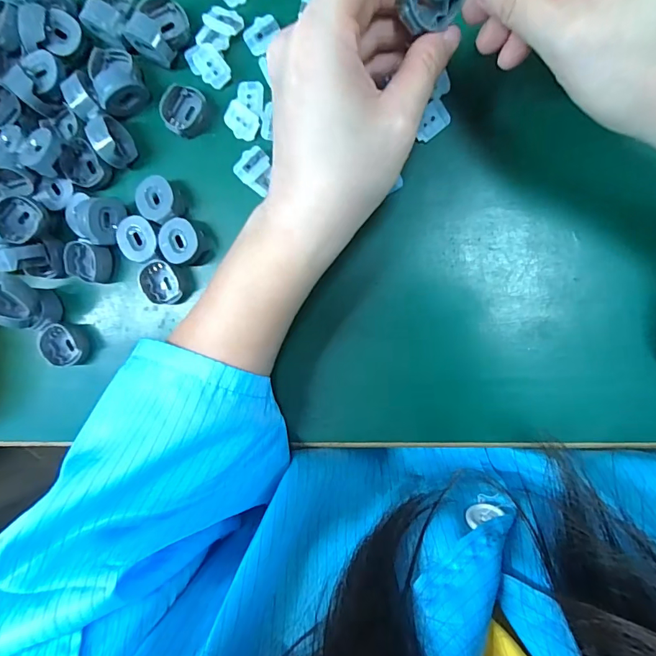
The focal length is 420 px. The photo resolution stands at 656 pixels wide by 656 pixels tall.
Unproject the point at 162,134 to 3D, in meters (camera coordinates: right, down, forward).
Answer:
(-0.109, -0.128, 0.290)

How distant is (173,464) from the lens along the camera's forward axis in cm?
21.6

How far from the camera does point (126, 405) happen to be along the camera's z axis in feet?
0.724

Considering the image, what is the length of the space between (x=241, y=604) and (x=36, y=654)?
0.088 m

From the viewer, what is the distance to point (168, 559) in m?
0.201

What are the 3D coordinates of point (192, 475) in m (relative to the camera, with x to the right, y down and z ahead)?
(-0.070, 0.077, 0.226)

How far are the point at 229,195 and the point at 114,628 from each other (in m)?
0.237

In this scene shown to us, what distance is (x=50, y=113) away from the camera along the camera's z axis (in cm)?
28.7

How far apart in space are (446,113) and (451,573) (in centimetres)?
23.8

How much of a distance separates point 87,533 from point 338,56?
0.244 m

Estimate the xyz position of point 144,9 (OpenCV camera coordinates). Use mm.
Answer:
(-109, -191, 263)

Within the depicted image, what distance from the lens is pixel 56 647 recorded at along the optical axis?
0.182 metres

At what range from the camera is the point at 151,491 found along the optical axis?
0.728 feet

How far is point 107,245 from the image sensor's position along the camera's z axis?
280 mm

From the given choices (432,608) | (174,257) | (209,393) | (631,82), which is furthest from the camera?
(174,257)

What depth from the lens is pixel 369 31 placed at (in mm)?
196

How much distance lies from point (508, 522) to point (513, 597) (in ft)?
0.107

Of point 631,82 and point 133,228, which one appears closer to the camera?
point 631,82

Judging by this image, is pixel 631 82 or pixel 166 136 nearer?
pixel 631 82

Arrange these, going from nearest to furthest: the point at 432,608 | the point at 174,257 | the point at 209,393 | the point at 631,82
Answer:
the point at 631,82 < the point at 432,608 < the point at 209,393 < the point at 174,257

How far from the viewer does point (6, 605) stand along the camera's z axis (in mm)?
193

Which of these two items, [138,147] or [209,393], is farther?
[138,147]

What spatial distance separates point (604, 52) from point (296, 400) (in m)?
0.224
